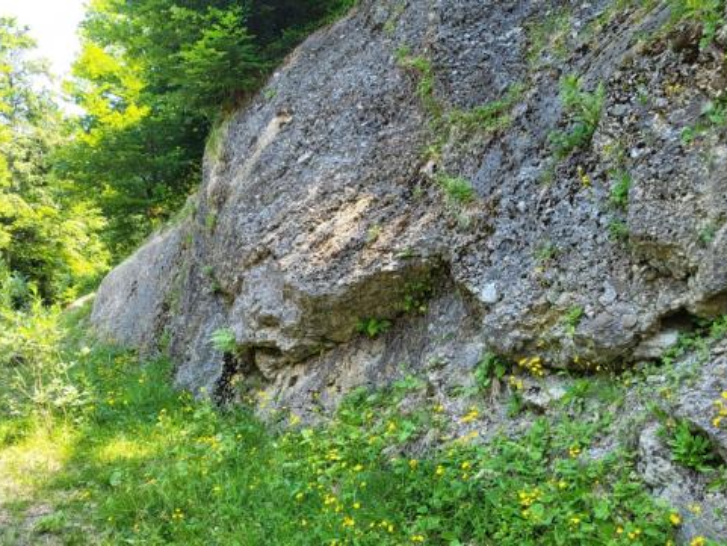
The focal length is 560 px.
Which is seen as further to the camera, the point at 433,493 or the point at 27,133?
the point at 27,133

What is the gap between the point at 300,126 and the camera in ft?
24.2

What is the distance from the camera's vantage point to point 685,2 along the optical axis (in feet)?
13.2

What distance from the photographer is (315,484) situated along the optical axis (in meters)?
4.49

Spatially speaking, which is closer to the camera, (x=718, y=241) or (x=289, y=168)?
(x=718, y=241)

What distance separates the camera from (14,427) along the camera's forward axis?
22.2ft

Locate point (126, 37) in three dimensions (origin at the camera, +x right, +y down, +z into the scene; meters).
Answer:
(-4.76, -4.73, 11.34)

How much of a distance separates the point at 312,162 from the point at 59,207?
61.1 ft

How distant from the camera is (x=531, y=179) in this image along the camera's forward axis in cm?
482

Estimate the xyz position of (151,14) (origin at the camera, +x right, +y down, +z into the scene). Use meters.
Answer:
(-3.02, -3.70, 8.07)

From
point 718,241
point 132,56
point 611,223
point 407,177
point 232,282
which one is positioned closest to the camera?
point 718,241

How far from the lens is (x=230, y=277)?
24.2ft

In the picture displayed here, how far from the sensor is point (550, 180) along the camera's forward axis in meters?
4.65

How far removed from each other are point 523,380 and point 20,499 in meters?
4.77

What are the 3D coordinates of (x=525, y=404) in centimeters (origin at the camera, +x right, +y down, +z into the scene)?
(123, 100, 419)

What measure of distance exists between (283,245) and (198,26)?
3.68 m

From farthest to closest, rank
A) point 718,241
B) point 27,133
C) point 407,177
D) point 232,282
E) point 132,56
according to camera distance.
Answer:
point 27,133 > point 132,56 > point 232,282 > point 407,177 > point 718,241

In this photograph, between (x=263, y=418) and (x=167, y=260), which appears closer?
(x=263, y=418)

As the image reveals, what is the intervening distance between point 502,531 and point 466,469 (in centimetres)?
66

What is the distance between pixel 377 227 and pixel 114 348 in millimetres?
7166

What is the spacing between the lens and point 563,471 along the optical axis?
11.0 feet

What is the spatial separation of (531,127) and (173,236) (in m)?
8.12

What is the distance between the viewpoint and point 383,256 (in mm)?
5668
